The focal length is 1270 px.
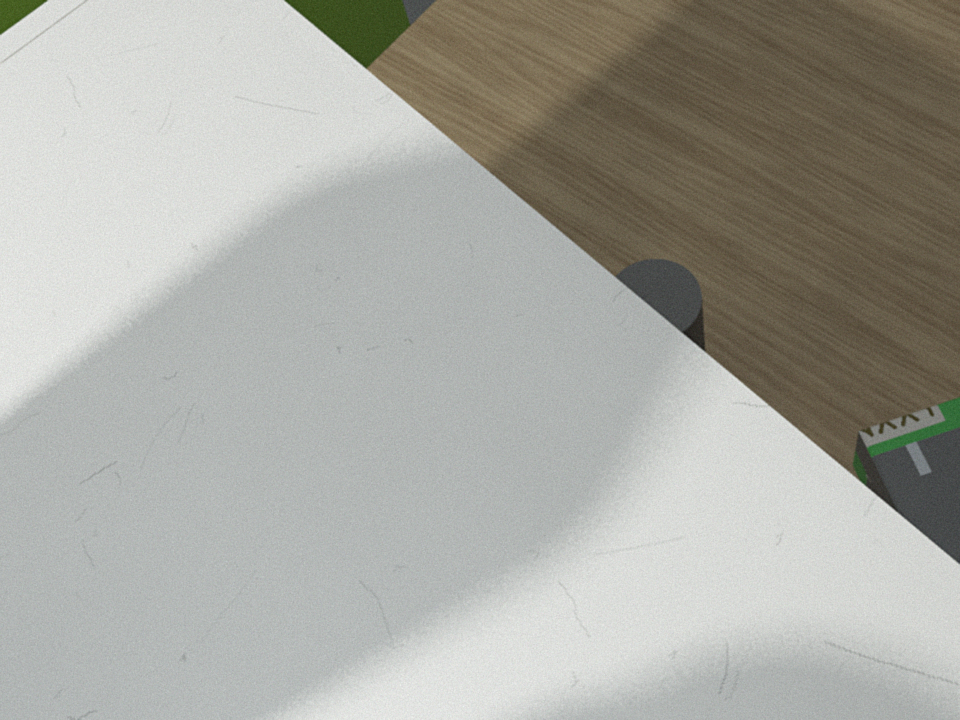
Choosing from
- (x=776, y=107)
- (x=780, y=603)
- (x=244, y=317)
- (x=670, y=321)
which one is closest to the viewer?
(x=780, y=603)

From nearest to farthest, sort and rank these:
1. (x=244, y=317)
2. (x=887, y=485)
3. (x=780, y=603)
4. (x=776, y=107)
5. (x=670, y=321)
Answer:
1. (x=780, y=603)
2. (x=244, y=317)
3. (x=887, y=485)
4. (x=670, y=321)
5. (x=776, y=107)

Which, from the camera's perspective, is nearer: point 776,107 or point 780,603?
point 780,603

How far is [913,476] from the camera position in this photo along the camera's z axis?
419mm

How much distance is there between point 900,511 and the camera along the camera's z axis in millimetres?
414

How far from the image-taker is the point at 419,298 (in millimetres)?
242

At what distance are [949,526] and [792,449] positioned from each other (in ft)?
0.73

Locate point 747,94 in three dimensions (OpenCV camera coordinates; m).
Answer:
(0.114, -0.114, 0.543)

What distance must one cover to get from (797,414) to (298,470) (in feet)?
0.93

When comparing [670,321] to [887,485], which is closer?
[887,485]

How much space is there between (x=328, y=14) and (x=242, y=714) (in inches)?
36.27

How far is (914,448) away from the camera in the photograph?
1.388ft

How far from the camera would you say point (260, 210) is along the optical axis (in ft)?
0.85

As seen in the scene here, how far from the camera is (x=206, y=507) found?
229mm

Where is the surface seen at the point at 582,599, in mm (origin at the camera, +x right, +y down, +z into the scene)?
(17, 39, 208)

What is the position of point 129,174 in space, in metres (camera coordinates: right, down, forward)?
(-0.075, -0.040, 0.270)

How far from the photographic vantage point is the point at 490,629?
0.684ft

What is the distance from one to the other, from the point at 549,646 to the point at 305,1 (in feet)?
2.96

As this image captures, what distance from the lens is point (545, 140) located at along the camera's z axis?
21.69 inches

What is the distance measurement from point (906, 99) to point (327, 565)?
1.297ft

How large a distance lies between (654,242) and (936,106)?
130 millimetres

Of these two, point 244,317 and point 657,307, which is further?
point 657,307

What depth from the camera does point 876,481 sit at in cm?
42.9
